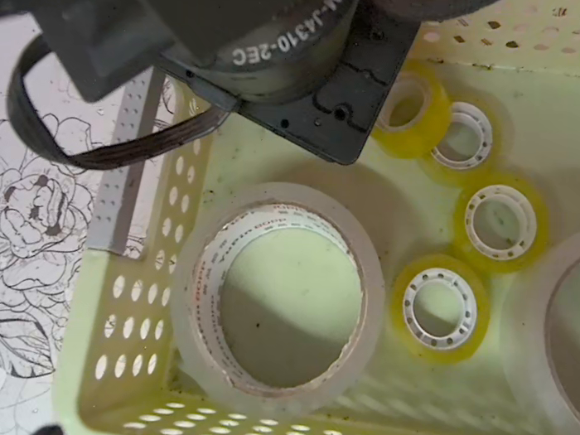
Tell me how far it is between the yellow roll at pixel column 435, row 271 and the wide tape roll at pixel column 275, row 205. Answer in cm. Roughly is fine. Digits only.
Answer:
9
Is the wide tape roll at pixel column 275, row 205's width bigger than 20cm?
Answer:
no
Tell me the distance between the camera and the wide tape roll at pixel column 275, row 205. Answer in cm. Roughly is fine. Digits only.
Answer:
27
